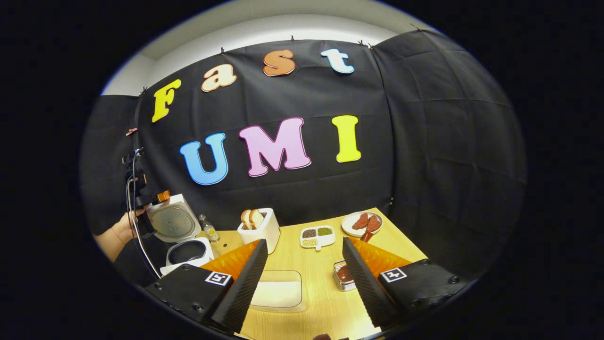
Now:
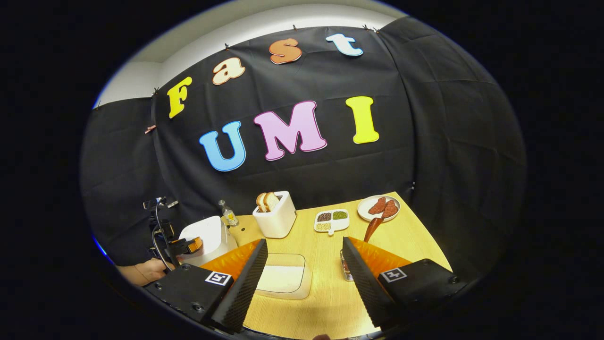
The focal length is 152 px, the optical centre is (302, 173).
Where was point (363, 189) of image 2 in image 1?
[344, 206]
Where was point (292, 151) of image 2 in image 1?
[276, 168]
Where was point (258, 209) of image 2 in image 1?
[243, 226]
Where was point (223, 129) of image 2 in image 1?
[206, 140]
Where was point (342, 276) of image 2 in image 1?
[336, 287]
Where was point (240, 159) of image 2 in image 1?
[222, 173]
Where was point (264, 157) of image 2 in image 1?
[247, 172]
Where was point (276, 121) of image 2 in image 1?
[261, 136]
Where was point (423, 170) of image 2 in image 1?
[402, 186]
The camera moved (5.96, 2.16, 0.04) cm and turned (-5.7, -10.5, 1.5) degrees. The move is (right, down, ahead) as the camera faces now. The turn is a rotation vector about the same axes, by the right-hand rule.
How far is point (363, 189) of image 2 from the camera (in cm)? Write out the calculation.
Same point in image 1: (344, 206)
Lens distortion: too large to triangulate
Depth by eye ≈ 86.3 cm
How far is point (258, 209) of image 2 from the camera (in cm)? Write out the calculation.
Same point in image 1: (243, 226)
Lens distortion: too large to triangulate
Depth by eye ≈ 63.9 cm
